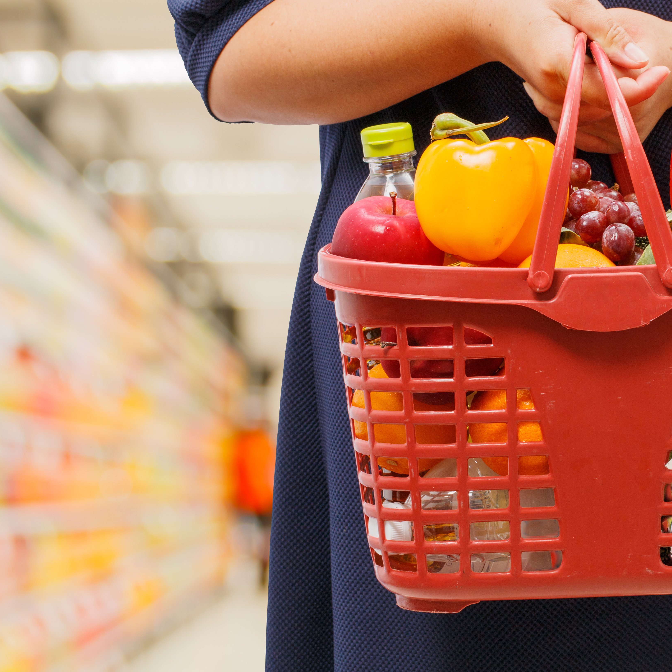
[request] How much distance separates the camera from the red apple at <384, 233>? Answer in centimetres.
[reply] About 80.8cm.
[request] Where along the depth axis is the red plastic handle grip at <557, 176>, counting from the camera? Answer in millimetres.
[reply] 740mm.
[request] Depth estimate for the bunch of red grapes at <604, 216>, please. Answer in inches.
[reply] It's about 32.7in away.
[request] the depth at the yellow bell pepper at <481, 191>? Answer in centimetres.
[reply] It's roughly 77.0cm from the lens.
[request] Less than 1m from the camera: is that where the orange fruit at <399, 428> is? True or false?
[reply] true
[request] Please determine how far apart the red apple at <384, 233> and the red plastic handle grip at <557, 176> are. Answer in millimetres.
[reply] It comes to 124mm.
